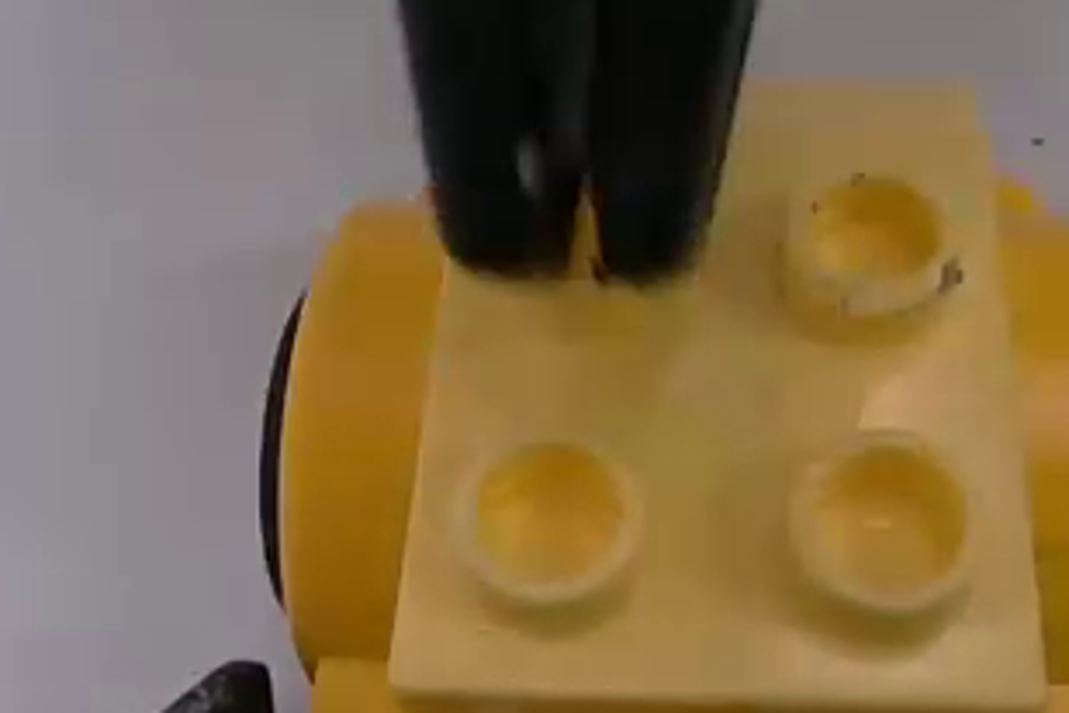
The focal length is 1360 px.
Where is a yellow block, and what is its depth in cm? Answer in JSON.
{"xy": [717, 538], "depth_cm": 7.0}
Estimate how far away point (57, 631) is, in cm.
10.8
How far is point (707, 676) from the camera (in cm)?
6.7
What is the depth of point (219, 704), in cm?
8.5
